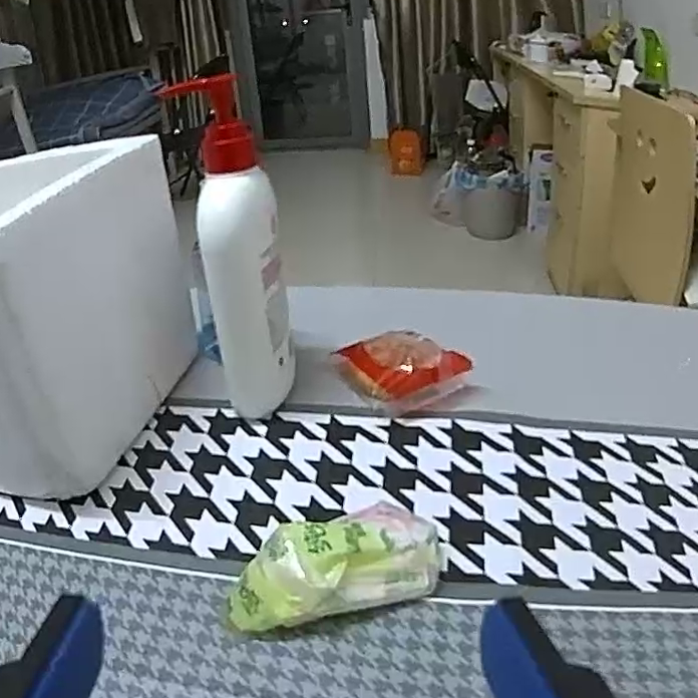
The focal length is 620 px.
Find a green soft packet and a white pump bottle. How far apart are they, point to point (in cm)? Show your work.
Green soft packet: pixel (340, 567), depth ≈ 24.6 cm
White pump bottle: pixel (245, 291), depth ≈ 32.1 cm
Gap in the image plane ≈ 13.8 cm
Depth gap = 32.1 − 24.6 = 7.5 cm
Straight-line distance = √(gap in the image plane² + depth gap²) = √(13.8² + 7.5²) = 15.7 cm
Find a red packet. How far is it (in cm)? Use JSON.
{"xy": [405, 371], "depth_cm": 35.6}
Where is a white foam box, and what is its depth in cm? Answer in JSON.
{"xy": [9, 311], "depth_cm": 25.0}
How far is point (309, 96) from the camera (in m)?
3.458
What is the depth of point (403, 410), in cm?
36.3
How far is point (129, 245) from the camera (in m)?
0.331
